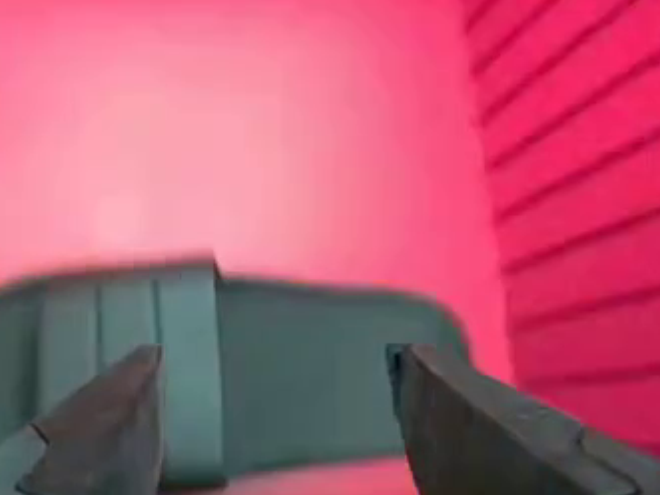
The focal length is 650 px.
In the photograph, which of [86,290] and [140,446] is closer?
[140,446]

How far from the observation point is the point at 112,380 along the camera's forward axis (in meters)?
0.084

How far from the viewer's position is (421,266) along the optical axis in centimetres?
36.7

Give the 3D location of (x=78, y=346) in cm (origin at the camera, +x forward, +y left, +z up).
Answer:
(25.3, 10.4, -4.1)

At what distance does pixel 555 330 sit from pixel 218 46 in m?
0.233

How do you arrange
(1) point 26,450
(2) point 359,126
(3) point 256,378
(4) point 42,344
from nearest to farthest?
(1) point 26,450 → (4) point 42,344 → (3) point 256,378 → (2) point 359,126

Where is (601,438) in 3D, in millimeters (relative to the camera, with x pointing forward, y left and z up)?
(77, -29, -21)

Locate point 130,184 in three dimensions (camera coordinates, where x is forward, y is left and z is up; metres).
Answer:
(0.334, 0.107, 0.034)

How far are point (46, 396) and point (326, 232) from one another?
0.569 feet

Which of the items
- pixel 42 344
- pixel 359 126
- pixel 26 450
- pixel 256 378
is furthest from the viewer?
pixel 359 126

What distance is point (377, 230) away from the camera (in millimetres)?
365

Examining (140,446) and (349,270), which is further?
(349,270)

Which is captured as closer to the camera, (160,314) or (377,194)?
(160,314)

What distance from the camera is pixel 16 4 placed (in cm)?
34.3

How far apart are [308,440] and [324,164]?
0.149 m

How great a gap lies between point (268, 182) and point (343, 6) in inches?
4.67

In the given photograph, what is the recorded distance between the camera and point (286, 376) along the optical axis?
1.037 ft

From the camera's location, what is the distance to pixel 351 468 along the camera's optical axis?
321 millimetres

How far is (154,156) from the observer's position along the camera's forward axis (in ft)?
1.122

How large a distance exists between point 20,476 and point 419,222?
328 mm

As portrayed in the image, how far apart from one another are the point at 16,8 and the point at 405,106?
0.229 metres

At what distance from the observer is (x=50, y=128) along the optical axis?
0.330 m

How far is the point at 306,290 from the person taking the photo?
0.336 metres
